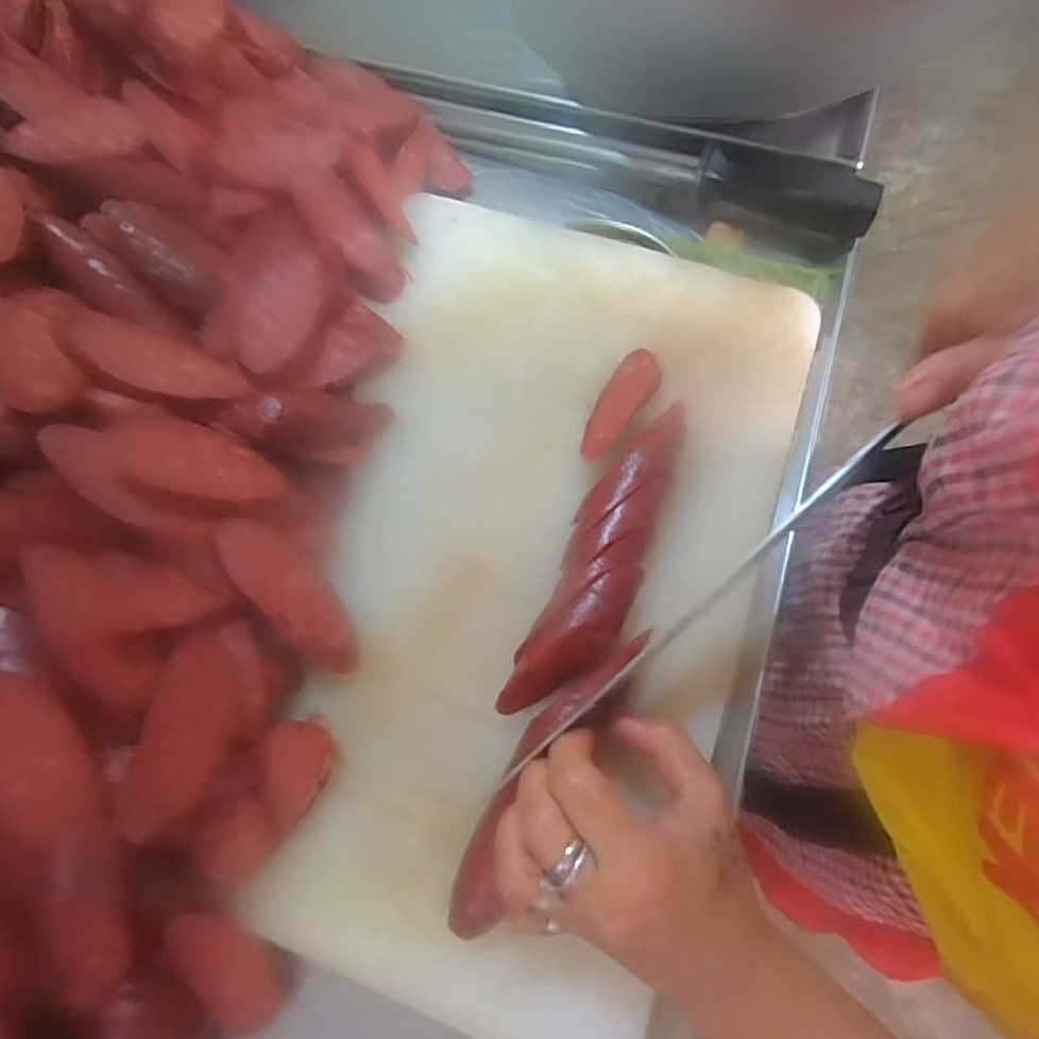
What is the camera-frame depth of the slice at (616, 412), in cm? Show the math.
Edges: (655, 354), (583, 457)
Real size parallel to the image plane ≈ 7.3 cm
Size in the image = sqrt((655 - 583)^2 + (457 - 354)^2) = 126 px
Focal length ≈ 630 px
Distance from the camera = focal length * real size / size in the image = 630 * 7.3 / 126 = 36.5 cm
